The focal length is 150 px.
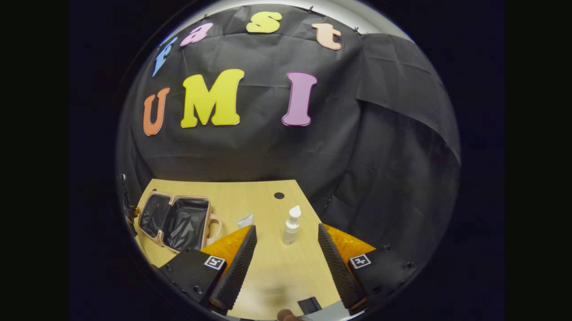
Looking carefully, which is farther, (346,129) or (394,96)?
(346,129)

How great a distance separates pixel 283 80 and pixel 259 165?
0.545m

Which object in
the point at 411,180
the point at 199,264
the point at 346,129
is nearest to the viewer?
the point at 199,264

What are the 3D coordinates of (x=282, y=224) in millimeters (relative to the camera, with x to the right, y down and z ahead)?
(-15, 307, 585)

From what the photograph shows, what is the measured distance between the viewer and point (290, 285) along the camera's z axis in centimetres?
30.3

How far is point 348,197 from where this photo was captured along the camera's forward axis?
0.977 m

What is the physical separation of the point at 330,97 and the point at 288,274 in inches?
38.07

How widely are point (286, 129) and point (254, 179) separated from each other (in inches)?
15.05

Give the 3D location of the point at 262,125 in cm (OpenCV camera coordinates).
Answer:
(-11.7, -20.9, 74.0)

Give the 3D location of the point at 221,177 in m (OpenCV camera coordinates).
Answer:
(-0.381, 0.109, 0.813)

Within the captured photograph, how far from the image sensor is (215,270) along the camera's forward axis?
0.177 ft

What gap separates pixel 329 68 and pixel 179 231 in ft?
3.738

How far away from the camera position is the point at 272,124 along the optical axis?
754 mm

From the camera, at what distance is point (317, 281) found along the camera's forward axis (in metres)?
0.322

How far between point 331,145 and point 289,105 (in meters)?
0.389

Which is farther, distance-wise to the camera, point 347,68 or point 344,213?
point 344,213

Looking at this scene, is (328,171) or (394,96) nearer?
(394,96)

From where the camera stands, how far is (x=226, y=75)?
58.4cm

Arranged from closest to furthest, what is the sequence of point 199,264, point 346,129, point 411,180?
point 199,264
point 411,180
point 346,129

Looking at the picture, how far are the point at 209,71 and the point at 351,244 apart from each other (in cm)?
87.4

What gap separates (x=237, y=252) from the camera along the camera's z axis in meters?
0.083

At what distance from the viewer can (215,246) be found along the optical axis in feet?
0.290

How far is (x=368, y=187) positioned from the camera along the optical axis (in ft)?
2.763
